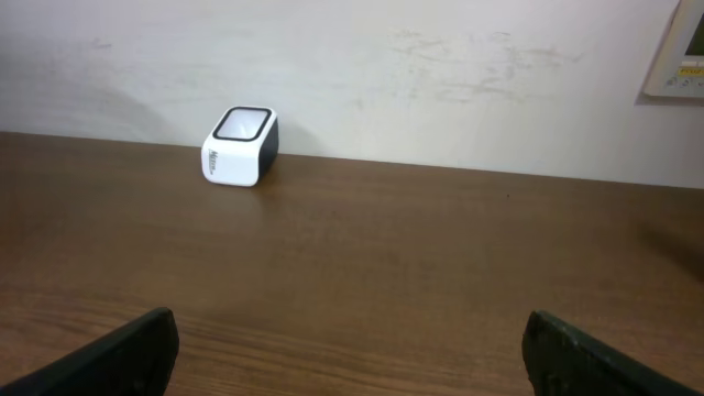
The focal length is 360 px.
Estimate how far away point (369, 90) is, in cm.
58.4
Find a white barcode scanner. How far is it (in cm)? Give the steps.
Pixel: (240, 146)
Endpoints: (202, 146), (277, 146)
Size in pixels = 277 - 202 = 75 px
True size: about 11.6 cm
Depth = focal length * true size / size in pixels = 360 * 11.6 / 75 = 55.7 cm
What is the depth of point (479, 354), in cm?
28.9
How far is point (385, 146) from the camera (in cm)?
62.3
